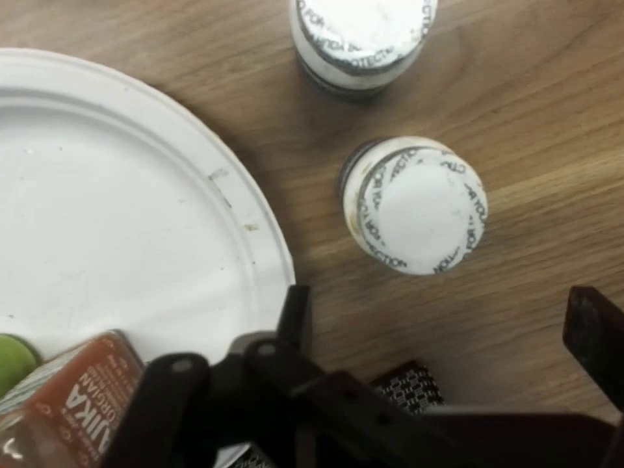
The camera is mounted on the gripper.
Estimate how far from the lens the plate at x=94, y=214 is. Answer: It's 0.228 m away.
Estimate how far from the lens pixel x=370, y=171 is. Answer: It's 0.151 m away.
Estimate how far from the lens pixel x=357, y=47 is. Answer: It's 0.134 m away.
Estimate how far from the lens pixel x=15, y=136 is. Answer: It's 0.218 m away.
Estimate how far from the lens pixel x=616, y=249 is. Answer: It's 0.230 m away.
